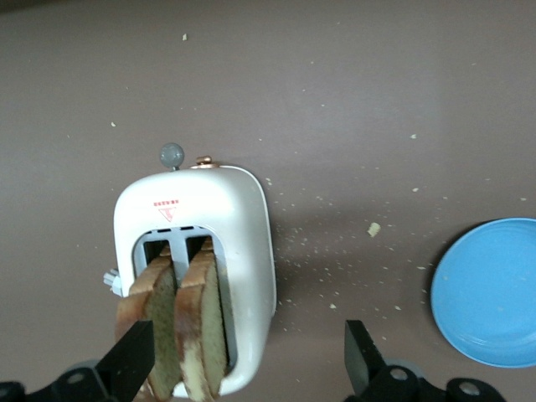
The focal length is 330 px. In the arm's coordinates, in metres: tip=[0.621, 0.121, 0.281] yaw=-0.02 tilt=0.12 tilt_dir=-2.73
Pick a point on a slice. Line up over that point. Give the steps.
Slice: pixel (199, 335)
Going straight down, the gripper lands at: (285, 221)
Error right in the image ≈ -0.047 m
Error up in the image ≈ -0.039 m
Image right, in the arm's axes = (cos(yaw), sin(yaw)) = (cos(-0.02), sin(-0.02)) = (1.000, -0.020)
Image up, in the arm's axes = (-sin(yaw), cos(yaw)) = (0.020, 1.000)
Move = error right × image right + error up × image up = -0.047 × (1.000, -0.020) + (-0.039) × (0.020, 1.000) = (-0.048, -0.038) m
Goal = tip + move = (0.621, 0.121) + (-0.048, -0.038) = (0.573, 0.083) m
Length of the move = √((-0.048)² + (-0.038)²) = 0.061 m
Lined up to begin with (within 0.02 m)? 0.061 ≥ 0.02, so no
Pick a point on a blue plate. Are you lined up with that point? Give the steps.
Blue plate: pixel (484, 278)
Going straight down, the gripper lands at: (285, 221)
Error right in the image ≈ 0.265 m
Error up in the image ≈ -0.078 m
Image right, in the arm's axes = (cos(yaw), sin(yaw)) = (cos(-0.02), sin(-0.02)) = (1.000, -0.020)
Image up, in the arm's axes = (-sin(yaw), cos(yaw)) = (0.020, 1.000)
Move = error right × image right + error up × image up = 0.265 × (1.000, -0.020) + (-0.078) × (0.020, 1.000) = (0.263, -0.083) m
Goal = tip + move = (0.621, 0.121) + (0.263, -0.083) = (0.884, 0.038) m
Length of the move = √(0.263² + (-0.083)²) = 0.276 m
Lined up (within 0.02 m)? 0.276 ≥ 0.02, so no
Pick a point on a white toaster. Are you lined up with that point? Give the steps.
White toaster: pixel (177, 207)
Going straight down, the gripper lands at: (285, 221)
Error right in the image ≈ -0.085 m
Error up in the image ≈ 0.043 m
Image right, in the arm's axes = (cos(yaw), sin(yaw)) = (cos(-0.02), sin(-0.02)) = (1.000, -0.020)
Image up, in the arm's axes = (-sin(yaw), cos(yaw)) = (0.020, 1.000)
Move = error right × image right + error up × image up = -0.085 × (1.000, -0.020) + 0.043 × (0.020, 1.000) = (-0.084, 0.045) m
Goal = tip + move = (0.621, 0.121) + (-0.084, 0.045) = (0.537, 0.166) m
Length of the move = √((-0.084)² + 0.045²) = 0.095 m
Lined up (within 0.02 m)? 0.095 ≥ 0.02, so no
